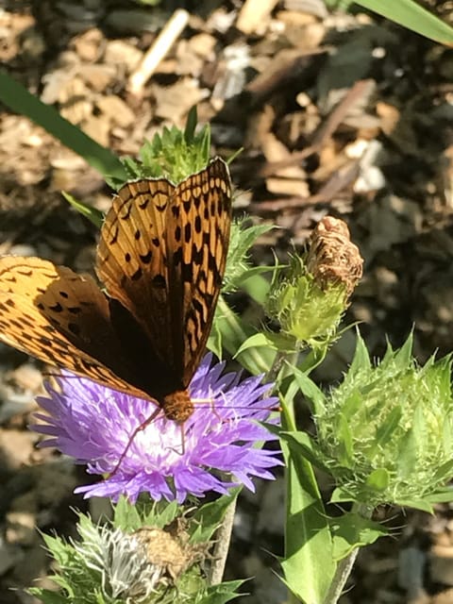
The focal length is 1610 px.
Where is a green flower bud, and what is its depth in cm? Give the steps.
Pixel: (317, 286)
Edge pixels: (294, 339), (343, 223)
Apparent size = √((343 - 294)² + (339 - 223)²) = 126 px
True size ≈ 2.5 cm
Depth = focal length × true size / apparent size = 1610 × 2.5 / 126 = 31.9 cm
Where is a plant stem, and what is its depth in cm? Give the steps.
Pixel: (222, 545)
Edge pixels: (213, 584), (235, 498)
Apparent size = √((235 - 213)² + (584 - 498)²) = 89 px
True size ≈ 1.8 cm
Depth = focal length × true size / apparent size = 1610 × 1.8 / 89 = 32.6 cm
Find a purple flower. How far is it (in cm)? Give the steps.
Pixel: (162, 439)
Edge pixels: (34, 427), (274, 439)
Apparent size = √((274 - 34)² + (439 - 427)²) = 240 px
True size ≈ 4.8 cm
Depth = focal length × true size / apparent size = 1610 × 4.8 / 240 = 32.2 cm
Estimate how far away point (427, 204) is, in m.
0.471
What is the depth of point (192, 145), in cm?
34.4
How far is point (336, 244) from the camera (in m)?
0.310
